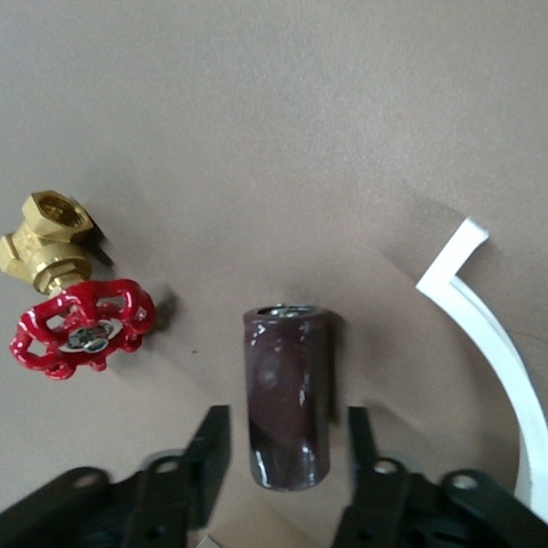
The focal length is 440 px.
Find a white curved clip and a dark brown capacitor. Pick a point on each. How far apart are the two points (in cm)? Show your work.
White curved clip: at (441, 284), depth ≈ 13.3 cm
Dark brown capacitor: at (285, 337), depth ≈ 14.5 cm
Gap in the image plane ≈ 5.0 cm
Depth gap = 14.5 − 13.3 = 1.2 cm
Distance = √(gap in the image plane² + depth gap²) = √(5.0² + 1.2²) = 5.1 cm
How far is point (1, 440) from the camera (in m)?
0.231
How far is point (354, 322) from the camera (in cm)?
16.8
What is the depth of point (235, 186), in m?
0.176
